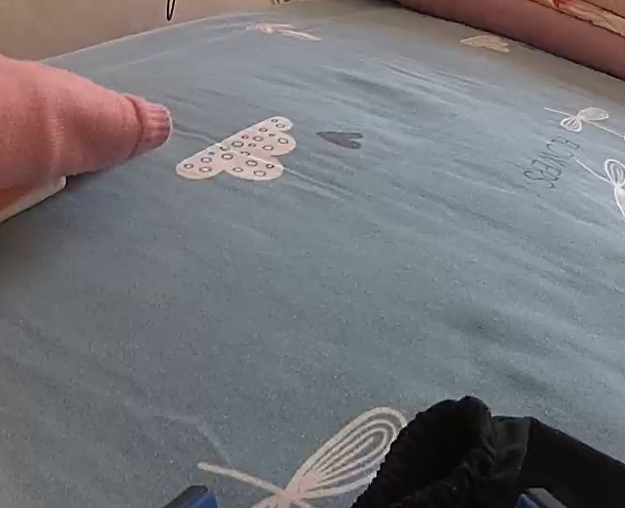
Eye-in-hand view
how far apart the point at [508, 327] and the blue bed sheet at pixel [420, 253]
8.0 centimetres
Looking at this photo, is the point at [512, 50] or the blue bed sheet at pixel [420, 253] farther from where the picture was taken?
The point at [512, 50]
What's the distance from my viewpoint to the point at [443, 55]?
82.5 centimetres
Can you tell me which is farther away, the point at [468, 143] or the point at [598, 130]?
The point at [598, 130]
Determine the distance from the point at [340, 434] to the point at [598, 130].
55.1 centimetres
